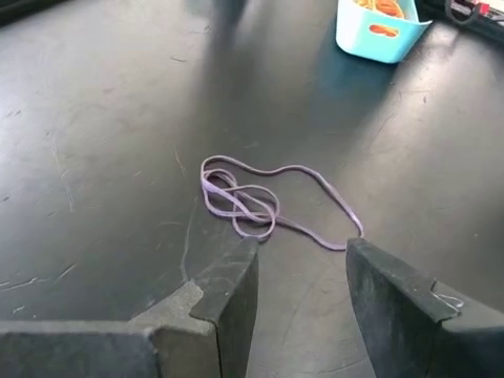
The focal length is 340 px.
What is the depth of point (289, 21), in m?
0.428
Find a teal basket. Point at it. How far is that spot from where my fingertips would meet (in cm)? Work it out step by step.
Where the fingertips would meet: pixel (304, 251), depth ≈ 11.0 cm
Teal basket: pixel (376, 36), depth ≈ 38.1 cm
Ahead = object depth - fingertip depth = 38.1 - 11.0 = 27.1 cm
Right of the fingertips ≈ 10.7 cm
Down from the fingertips ≈ -19.5 cm
Distance = sqrt(ahead^2 + right^2 + down^2) = sqrt(27.1^2 + 10.7^2 + (-19.5)^2) = 35.1 cm
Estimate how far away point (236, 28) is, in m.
0.398
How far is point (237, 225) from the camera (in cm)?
25.0
